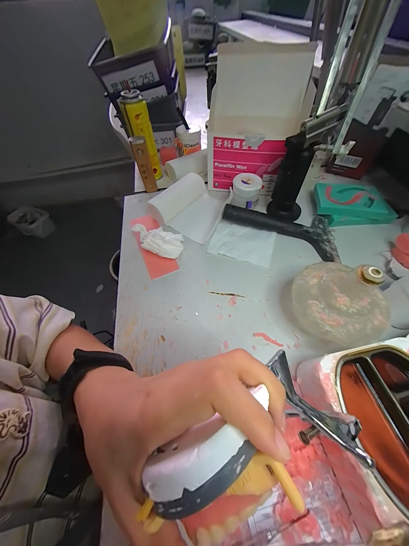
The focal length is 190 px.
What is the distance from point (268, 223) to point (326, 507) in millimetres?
319

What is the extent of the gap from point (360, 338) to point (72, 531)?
1.161ft

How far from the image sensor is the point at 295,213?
0.335 metres

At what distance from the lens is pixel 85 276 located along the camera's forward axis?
141.4cm

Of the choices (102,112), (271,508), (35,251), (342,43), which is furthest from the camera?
(35,251)

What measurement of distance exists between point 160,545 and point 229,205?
329mm

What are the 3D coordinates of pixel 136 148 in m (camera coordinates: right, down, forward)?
(-0.116, -0.212, 0.317)

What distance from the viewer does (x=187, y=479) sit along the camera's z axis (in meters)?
0.074

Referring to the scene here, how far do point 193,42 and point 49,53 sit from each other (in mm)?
497

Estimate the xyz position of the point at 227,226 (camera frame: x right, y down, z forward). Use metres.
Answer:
(0.041, -0.083, 0.332)

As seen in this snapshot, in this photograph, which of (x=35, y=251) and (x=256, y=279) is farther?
(x=35, y=251)

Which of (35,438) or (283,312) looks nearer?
(35,438)

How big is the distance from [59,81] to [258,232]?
79.4 cm

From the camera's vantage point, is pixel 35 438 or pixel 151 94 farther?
pixel 151 94

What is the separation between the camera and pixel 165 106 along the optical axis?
0.380m

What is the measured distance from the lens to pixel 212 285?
27.7 cm

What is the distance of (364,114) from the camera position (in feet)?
1.016

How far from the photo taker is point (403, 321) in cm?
21.5

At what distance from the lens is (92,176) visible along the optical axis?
4.050 ft

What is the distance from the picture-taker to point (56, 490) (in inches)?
5.29

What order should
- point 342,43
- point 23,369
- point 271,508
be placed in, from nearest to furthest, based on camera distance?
1. point 271,508
2. point 23,369
3. point 342,43

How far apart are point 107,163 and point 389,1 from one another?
4.364ft

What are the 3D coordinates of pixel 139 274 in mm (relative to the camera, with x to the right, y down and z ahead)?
(-101, 2, 290)
